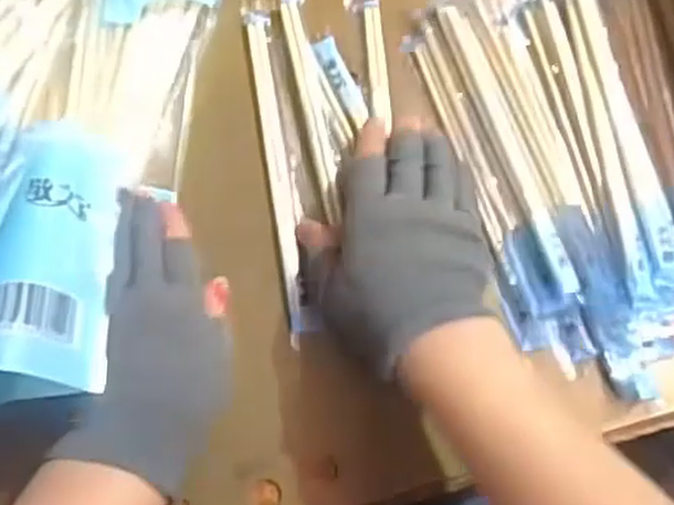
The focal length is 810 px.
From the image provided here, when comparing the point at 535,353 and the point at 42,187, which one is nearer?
the point at 42,187

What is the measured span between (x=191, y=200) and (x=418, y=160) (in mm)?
141

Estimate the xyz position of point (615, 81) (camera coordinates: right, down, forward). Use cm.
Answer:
(17.5, -10.8, 49.8)

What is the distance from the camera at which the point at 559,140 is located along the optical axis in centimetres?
49.2

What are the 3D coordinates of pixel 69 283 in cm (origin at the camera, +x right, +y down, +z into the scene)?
(-12.9, 1.4, 40.1)

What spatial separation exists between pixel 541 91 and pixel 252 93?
18.4 cm

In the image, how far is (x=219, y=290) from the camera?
0.483 metres

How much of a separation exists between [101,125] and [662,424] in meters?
0.363

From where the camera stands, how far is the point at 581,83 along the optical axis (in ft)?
1.622

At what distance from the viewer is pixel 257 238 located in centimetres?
49.4

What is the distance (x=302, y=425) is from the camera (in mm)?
475

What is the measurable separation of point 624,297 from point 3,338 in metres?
0.321

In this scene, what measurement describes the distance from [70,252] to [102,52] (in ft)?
0.433

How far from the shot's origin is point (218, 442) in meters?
0.479

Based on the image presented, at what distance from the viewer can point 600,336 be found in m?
0.480

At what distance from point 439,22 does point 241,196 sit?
17.1 centimetres

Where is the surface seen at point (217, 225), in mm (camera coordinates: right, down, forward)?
(-73, -17, 498)

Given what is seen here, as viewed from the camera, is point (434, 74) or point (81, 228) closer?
point (81, 228)

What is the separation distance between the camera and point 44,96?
0.426 metres

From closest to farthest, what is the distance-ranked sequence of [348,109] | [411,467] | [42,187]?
[42,187]
[411,467]
[348,109]

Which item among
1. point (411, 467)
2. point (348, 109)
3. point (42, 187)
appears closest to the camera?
point (42, 187)

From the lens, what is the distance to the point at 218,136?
0.511 metres
